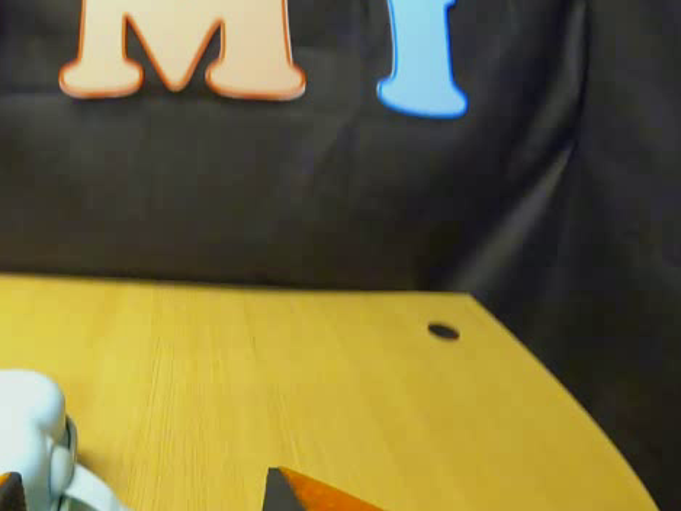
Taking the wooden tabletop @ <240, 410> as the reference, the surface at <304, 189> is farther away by 263 mm.
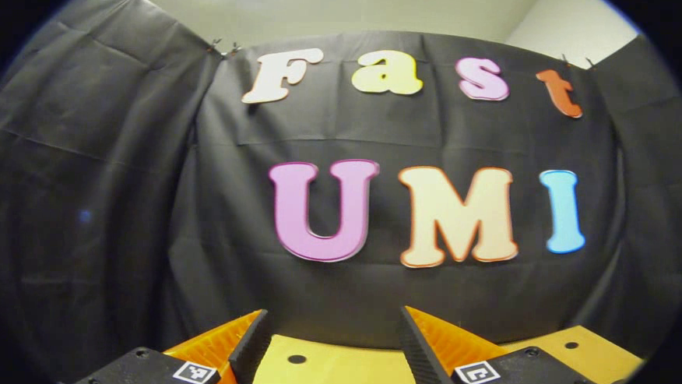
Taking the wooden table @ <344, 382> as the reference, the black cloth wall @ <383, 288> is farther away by 204 mm.
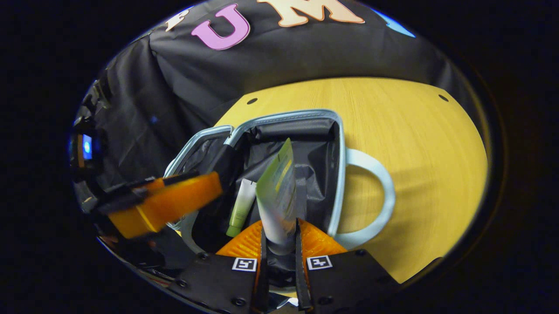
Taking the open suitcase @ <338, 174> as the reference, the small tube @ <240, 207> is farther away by 68 mm.
